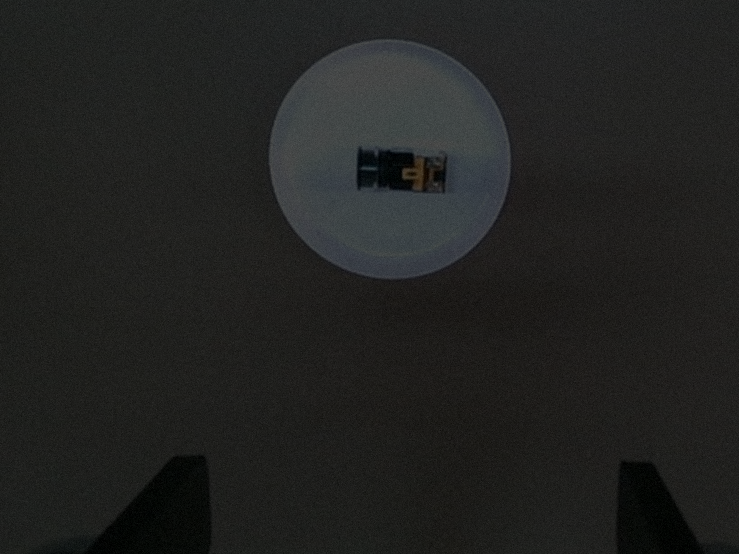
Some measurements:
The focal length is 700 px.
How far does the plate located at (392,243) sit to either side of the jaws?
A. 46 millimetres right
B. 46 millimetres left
B.
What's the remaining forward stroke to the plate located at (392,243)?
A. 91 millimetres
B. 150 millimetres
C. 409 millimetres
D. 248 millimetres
C.
